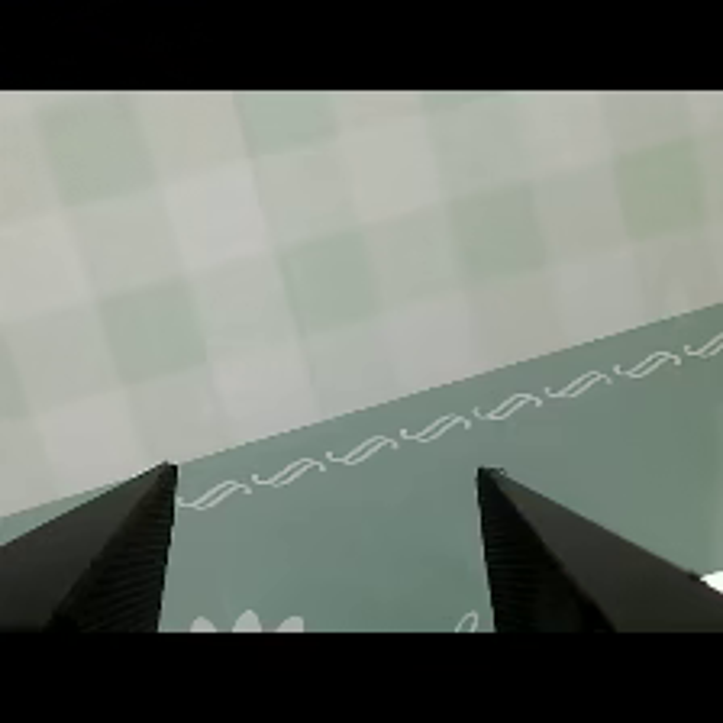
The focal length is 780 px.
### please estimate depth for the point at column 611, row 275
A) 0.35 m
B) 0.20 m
A

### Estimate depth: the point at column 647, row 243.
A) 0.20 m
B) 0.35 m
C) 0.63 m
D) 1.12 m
B

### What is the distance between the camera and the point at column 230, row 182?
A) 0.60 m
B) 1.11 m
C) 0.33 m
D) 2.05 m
C

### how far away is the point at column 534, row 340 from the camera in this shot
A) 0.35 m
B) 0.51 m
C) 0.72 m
A

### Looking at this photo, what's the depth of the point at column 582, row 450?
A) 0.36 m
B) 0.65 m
A

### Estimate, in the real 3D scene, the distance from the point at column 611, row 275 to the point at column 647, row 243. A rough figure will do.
0.02 m

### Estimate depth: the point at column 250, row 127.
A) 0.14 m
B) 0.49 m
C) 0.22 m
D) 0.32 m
D

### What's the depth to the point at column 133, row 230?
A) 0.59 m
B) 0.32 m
B

